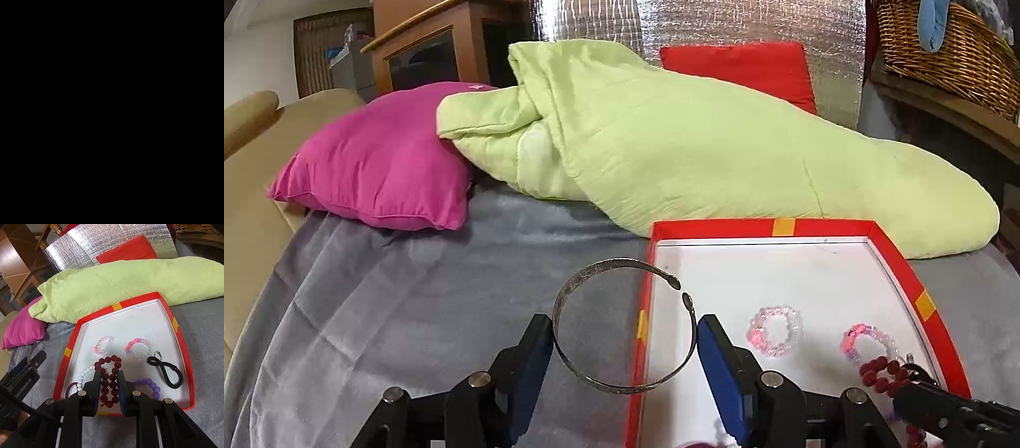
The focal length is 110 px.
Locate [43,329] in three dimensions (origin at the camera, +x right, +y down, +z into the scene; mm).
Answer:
(-339, -41, 451)

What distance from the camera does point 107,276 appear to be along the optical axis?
265 millimetres

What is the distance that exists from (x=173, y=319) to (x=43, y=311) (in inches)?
18.31

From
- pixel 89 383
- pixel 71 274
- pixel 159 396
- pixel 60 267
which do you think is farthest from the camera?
pixel 60 267

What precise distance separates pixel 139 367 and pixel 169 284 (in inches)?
8.74

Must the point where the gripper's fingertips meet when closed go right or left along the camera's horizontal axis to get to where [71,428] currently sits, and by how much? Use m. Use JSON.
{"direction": "left", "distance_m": 0.018}

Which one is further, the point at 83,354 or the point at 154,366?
the point at 83,354

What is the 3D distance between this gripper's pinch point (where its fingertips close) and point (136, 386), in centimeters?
5.7

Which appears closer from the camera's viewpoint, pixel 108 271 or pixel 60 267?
pixel 108 271

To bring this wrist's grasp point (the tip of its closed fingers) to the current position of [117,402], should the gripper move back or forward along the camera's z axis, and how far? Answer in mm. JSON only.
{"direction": "back", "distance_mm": 22}

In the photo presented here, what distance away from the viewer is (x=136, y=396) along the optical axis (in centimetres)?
7.0

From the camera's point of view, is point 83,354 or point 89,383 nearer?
point 89,383

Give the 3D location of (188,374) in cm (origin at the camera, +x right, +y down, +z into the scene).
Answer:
(10.7, 5.1, 11.2)

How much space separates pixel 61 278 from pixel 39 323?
243 millimetres

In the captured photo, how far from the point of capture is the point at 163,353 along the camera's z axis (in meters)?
0.17

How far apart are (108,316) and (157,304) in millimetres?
146

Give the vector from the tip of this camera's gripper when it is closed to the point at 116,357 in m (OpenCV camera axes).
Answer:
(0.010, -0.019, 0.017)

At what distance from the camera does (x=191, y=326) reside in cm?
18.1

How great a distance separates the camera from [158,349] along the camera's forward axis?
0.571 feet

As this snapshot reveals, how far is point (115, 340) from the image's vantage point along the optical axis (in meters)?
0.24

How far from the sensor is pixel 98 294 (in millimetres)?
288

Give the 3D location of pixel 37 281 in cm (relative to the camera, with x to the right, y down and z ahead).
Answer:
(-58.2, -45.3, 61.7)

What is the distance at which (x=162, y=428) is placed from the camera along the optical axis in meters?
0.05

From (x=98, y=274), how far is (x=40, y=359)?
0.27 meters

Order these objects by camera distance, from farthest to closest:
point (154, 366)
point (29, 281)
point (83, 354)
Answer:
point (29, 281) > point (83, 354) > point (154, 366)

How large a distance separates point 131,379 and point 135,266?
0.28 meters

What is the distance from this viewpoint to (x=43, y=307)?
1.214ft
